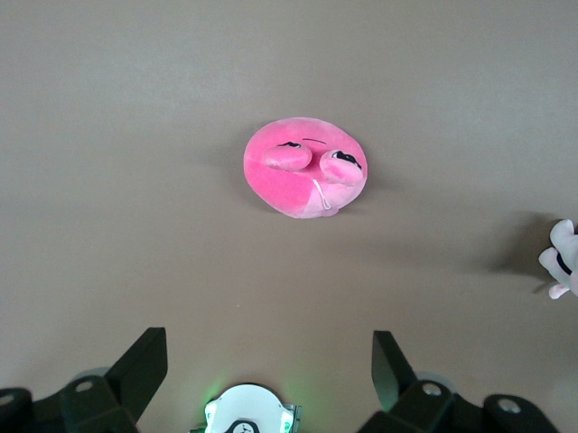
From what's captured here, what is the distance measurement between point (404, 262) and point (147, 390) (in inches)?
22.19

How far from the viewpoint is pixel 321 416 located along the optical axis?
72.6 centimetres

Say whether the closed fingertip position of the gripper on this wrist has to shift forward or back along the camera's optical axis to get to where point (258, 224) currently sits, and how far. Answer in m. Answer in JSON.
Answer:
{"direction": "forward", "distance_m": 0.463}

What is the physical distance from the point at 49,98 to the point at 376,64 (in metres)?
0.55

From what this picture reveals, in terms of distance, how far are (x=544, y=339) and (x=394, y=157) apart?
459 millimetres

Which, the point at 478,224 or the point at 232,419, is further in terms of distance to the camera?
the point at 232,419

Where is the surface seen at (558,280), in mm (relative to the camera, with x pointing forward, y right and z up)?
(602, 463, -104)

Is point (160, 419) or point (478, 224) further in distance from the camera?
point (160, 419)

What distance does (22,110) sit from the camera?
1.953 feet

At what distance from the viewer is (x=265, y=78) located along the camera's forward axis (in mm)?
565

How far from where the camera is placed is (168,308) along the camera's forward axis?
26.73 inches

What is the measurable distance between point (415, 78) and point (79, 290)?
2.377ft

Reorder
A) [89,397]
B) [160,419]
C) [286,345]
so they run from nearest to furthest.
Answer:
[89,397] < [286,345] < [160,419]

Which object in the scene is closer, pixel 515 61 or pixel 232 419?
pixel 515 61

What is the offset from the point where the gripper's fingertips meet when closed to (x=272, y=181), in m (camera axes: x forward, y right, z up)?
(0.330, -0.017, 0.117)

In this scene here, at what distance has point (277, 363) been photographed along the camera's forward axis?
0.70 metres

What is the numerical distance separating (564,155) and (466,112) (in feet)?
0.60

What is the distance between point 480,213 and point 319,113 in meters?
0.33

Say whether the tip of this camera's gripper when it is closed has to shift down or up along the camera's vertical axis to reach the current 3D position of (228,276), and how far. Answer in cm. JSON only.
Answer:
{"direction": "down", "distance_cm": 4.3}

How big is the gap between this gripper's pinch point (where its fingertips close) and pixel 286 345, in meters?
0.56

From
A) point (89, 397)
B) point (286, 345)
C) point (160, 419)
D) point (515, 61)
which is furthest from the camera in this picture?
point (160, 419)

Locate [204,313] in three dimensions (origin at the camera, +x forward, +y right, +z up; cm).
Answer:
(67.8, -16.9, -18.1)

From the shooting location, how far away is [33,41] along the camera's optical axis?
0.57 metres

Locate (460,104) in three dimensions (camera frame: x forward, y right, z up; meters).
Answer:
(0.562, 0.272, 0.188)

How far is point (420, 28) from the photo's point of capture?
0.54 m

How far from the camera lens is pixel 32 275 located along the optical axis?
2.214ft

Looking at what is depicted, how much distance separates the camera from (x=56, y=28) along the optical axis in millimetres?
559
